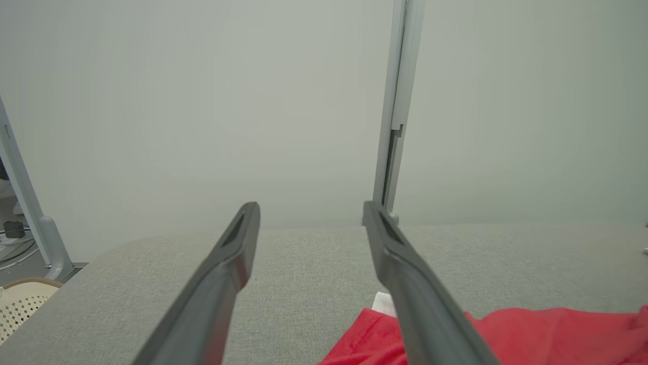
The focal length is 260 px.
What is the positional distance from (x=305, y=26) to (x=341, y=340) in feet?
2.09

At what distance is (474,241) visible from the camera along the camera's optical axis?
0.43 meters

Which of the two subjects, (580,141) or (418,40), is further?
(580,141)

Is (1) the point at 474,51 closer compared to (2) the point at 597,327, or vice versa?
(2) the point at 597,327

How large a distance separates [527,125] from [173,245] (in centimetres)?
91.1

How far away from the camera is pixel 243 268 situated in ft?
0.26

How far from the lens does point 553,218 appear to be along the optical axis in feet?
2.79

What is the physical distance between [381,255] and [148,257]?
1.387ft

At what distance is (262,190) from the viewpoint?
0.75 metres

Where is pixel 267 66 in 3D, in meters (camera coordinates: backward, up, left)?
(-0.639, 0.281, 0.138)

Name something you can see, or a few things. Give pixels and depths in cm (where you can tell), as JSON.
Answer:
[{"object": "perforated cream basket", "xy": [2, 313]}, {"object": "garment", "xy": [510, 339], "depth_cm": 20.9}]

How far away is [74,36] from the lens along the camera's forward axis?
567mm

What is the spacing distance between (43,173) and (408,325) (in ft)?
3.28

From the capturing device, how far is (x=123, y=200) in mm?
722

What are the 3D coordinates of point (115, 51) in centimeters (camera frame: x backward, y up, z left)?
(-59.0, 30.7, 48.8)

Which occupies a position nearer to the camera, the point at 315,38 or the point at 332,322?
the point at 332,322

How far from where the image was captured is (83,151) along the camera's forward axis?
66.2 centimetres

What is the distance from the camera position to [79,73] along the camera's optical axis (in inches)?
23.49
